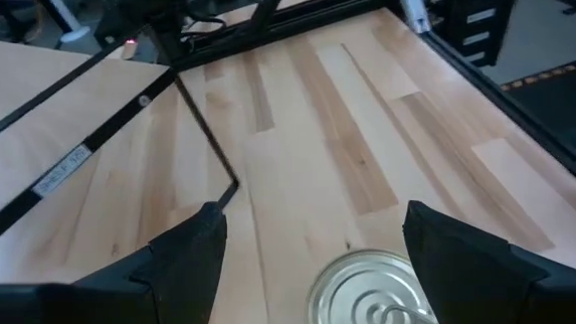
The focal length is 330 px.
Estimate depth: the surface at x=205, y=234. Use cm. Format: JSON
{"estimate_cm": 8.3}
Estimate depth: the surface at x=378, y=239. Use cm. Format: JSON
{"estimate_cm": 27.0}
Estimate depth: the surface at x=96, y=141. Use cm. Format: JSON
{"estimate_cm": 20.7}
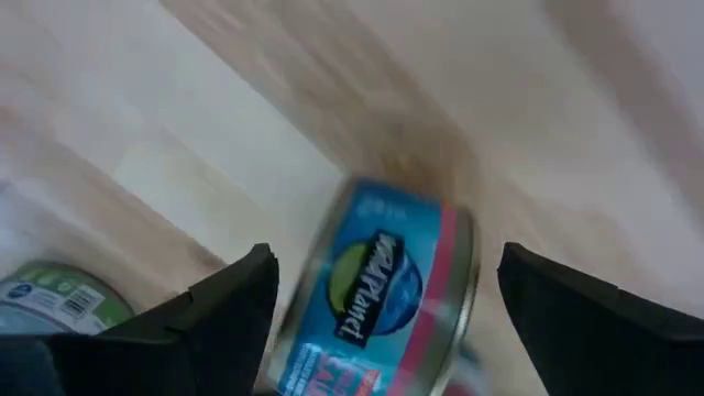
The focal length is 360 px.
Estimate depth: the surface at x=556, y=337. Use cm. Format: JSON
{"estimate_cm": 8.0}
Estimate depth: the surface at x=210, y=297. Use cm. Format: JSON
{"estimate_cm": 7.1}
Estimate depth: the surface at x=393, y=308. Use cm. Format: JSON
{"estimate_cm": 10.2}
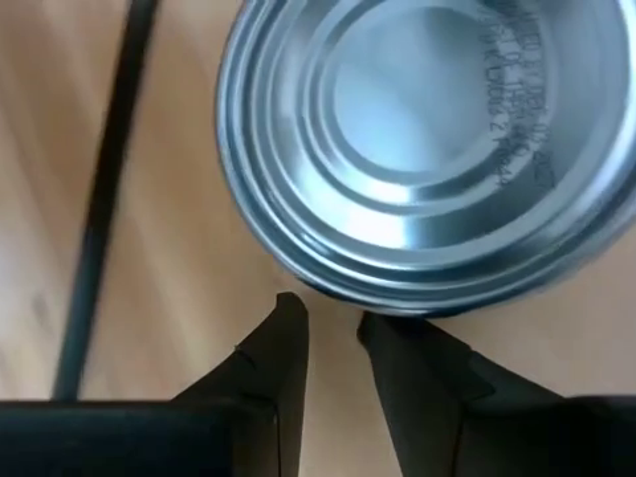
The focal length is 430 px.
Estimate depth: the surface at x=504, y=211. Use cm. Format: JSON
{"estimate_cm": 9.5}
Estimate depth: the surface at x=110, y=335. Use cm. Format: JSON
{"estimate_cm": 12.3}
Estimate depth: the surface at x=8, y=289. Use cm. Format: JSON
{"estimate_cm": 13.7}
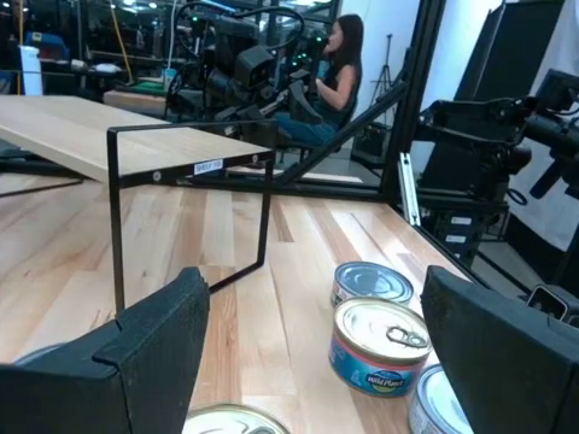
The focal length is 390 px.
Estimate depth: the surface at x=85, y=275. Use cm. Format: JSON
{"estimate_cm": 34.0}
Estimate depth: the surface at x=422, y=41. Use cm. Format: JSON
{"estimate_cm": 68.8}
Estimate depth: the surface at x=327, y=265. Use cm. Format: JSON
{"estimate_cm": 42.1}
